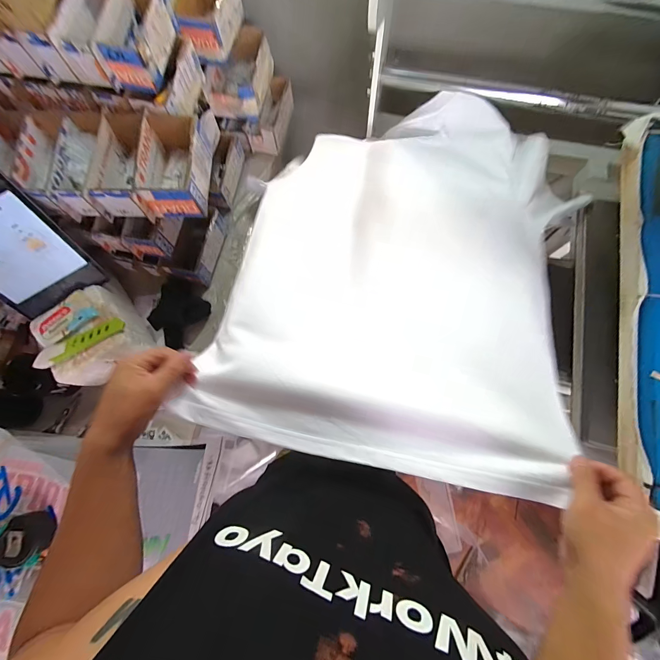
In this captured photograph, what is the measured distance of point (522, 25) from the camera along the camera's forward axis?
2.109ft

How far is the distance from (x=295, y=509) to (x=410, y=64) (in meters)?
0.922

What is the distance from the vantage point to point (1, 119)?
56.6 centimetres

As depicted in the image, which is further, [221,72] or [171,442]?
[221,72]

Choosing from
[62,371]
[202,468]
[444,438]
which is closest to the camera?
[444,438]

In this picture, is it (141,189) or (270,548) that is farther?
(141,189)

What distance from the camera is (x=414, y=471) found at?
395 millimetres

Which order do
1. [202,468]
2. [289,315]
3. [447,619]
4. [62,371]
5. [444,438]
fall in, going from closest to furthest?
[447,619] → [444,438] → [289,315] → [62,371] → [202,468]

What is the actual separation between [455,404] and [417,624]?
27.6cm

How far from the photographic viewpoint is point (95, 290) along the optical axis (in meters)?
0.590

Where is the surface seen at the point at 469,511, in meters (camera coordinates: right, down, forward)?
(0.569, 0.737, 1.270)

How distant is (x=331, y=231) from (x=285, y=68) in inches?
22.16

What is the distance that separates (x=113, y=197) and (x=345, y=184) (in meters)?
0.398

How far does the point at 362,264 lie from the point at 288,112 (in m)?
0.524

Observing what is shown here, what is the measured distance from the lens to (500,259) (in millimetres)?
535

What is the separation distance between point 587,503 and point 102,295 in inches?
30.62

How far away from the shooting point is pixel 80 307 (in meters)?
0.572

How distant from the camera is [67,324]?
568 mm

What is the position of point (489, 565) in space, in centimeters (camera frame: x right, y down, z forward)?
(61.3, 90.5, 119.9)

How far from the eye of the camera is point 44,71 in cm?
52.7

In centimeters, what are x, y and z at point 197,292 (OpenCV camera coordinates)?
(-29.4, -8.2, 69.6)

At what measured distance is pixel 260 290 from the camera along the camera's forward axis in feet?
1.576

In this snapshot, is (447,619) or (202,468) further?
(202,468)
